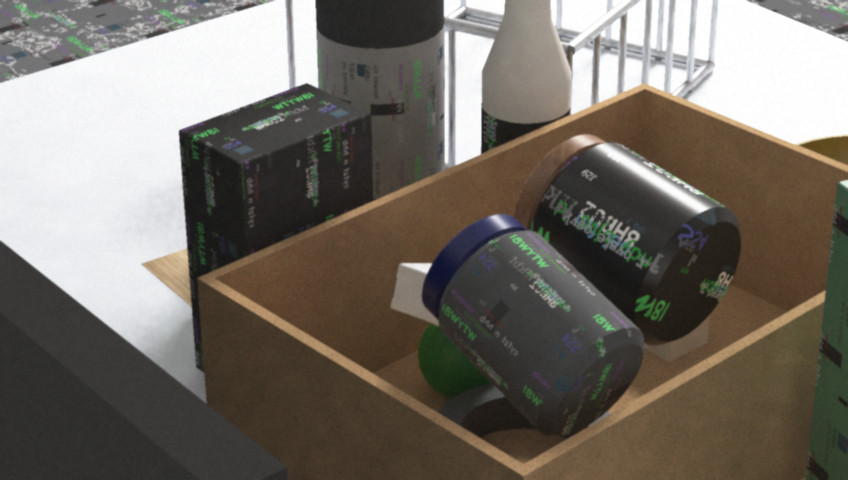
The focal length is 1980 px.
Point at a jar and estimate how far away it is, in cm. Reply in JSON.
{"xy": [633, 233], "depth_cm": 109.3}
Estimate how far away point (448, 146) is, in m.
1.476
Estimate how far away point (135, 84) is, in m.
1.637
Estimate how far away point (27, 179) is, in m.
1.491
